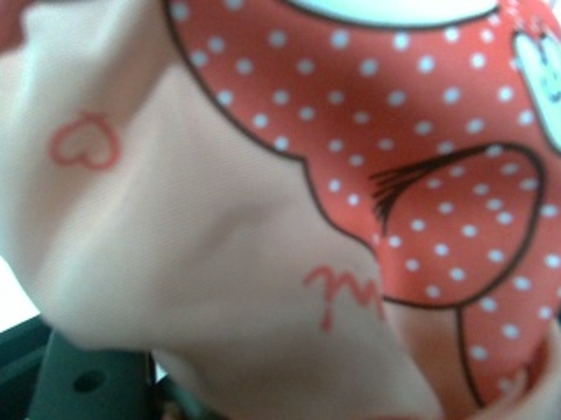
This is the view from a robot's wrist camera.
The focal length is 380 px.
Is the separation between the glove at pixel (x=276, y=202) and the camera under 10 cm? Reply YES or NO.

YES.

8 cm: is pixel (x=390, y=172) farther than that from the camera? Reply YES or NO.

NO.

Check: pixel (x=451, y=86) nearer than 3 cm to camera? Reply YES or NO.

NO.

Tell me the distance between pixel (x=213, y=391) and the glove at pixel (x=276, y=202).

~3.5 cm.

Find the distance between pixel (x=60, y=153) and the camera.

~5.7 cm.

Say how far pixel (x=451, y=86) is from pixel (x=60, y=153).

~5.8 cm.

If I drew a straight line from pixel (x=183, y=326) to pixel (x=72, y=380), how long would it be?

~2.4 cm.

